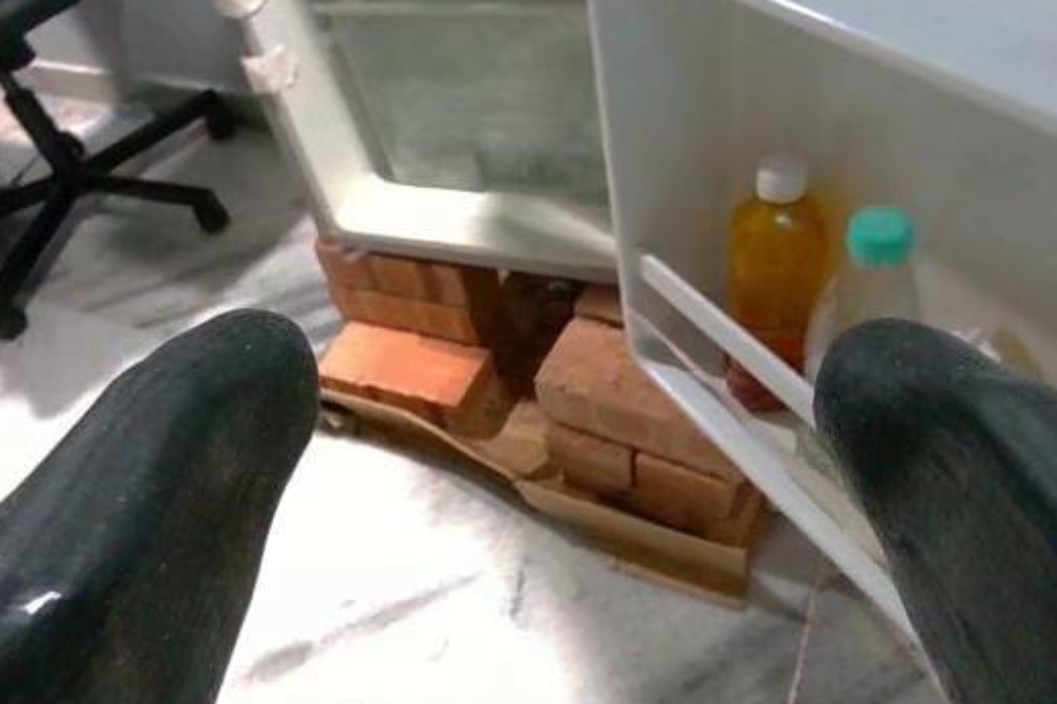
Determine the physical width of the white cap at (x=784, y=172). about 2.8 centimetres
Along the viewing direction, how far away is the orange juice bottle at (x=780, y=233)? about 49.8 centimetres
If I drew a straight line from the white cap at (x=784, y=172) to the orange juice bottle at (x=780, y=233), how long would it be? about 3.9 centimetres
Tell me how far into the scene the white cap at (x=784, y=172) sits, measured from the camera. about 47.9 centimetres
